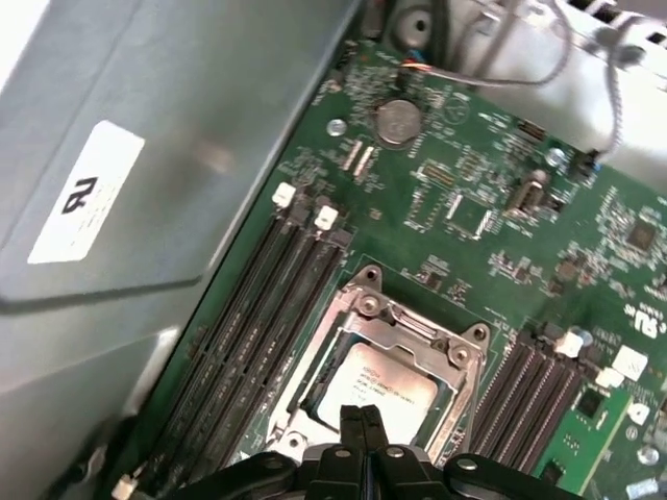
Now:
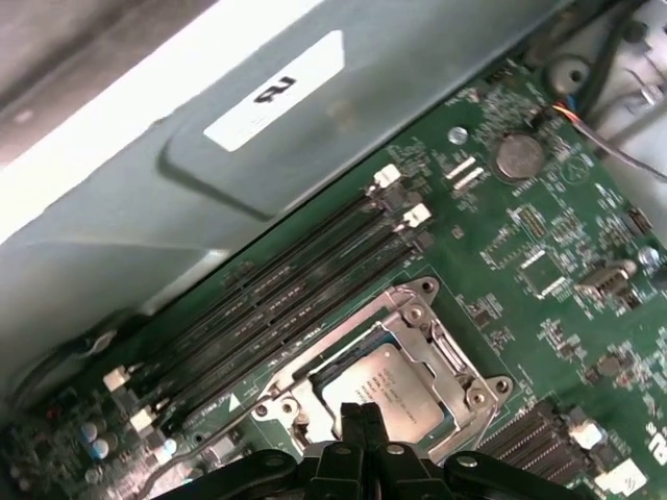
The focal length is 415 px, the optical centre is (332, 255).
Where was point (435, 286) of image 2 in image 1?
[378, 272]
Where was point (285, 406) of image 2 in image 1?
[291, 442]
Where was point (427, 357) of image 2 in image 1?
[398, 339]
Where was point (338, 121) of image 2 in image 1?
[193, 176]
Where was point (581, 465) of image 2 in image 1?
[578, 373]
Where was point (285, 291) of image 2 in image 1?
[244, 337]
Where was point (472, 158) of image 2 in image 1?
[359, 142]
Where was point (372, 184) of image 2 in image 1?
[276, 207]
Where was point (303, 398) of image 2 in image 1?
[304, 427]
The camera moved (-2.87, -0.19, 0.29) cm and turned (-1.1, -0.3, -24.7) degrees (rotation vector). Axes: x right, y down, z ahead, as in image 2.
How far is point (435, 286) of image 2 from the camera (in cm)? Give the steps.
In image 1: (378, 272)
Lens distortion: small
Corrected for the turn = (378, 272) rotated by (1.1, 0.3, 24.7) degrees = (370, 282)
Parallax in x = 370 - 435 = -65 px
Pixels from centre = 370 - 332 = 38 px
Depth = (focal length · move right - pixels from centre · move ahead) / parallax = (415 · (-2.87) - 38 · 0.29) / (-65) = (-1191.05 - 11.02) / (-65) = -1202.07 / (-65) = 18.5 cm
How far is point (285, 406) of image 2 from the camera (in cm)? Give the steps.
In image 1: (291, 442)
Lens distortion: small
Corrected for the turn = (291, 442) rotated by (1.1, 0.3, 24.7) degrees = (221, 399)
Parallax in x = 221 - 285 = -64 px
Pixels from centre = 221 - 332 = -111 px
Depth = (focal length · move right - pixels from centre · move ahead) / parallax = (415 · (-2.87) - (-111) · 0.29) / (-64) = (-1191.05 - (-32.19)) / (-64) = -1158.86 / (-64) = 18.1 cm
